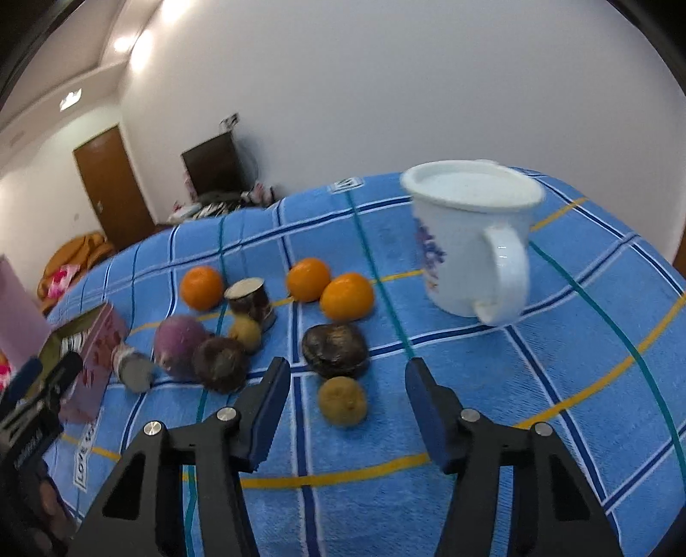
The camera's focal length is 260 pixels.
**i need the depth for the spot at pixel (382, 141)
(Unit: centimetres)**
103.1

